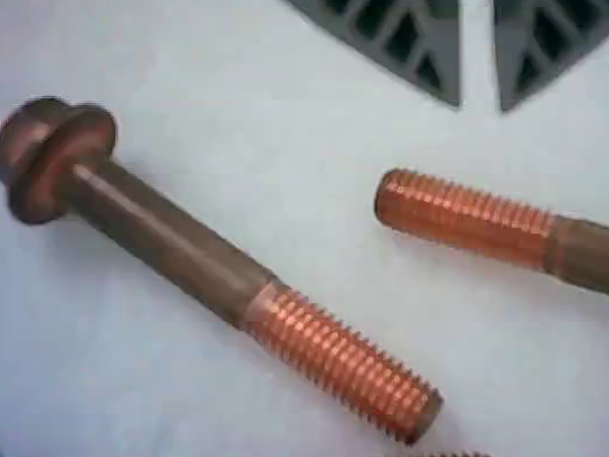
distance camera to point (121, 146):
18.4 cm
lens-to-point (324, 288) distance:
19.9 cm
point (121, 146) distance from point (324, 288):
8.9 cm
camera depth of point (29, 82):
17.4 cm
